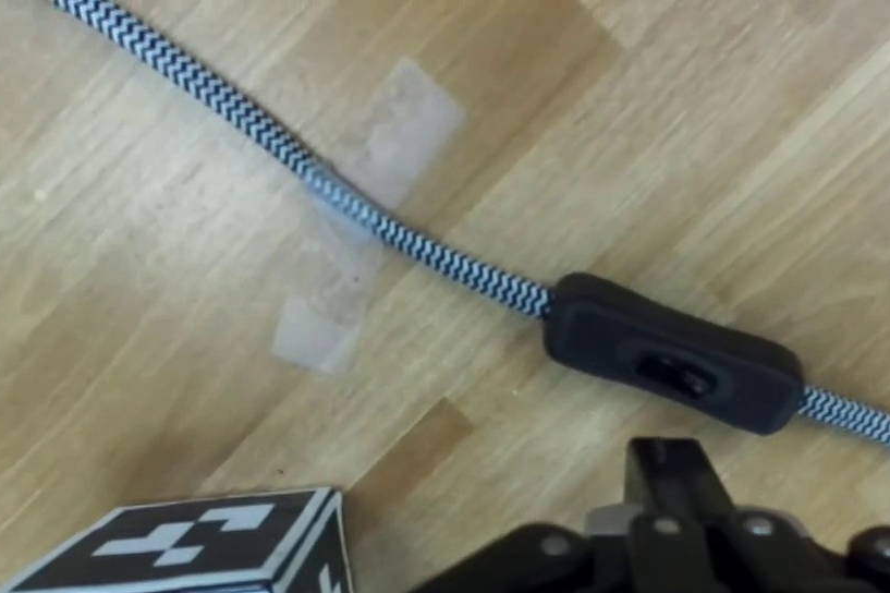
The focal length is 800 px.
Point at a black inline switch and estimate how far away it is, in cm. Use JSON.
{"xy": [631, 341], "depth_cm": 17.0}
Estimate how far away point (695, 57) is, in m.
0.175
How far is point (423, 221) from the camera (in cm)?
18.0
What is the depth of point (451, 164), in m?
0.178
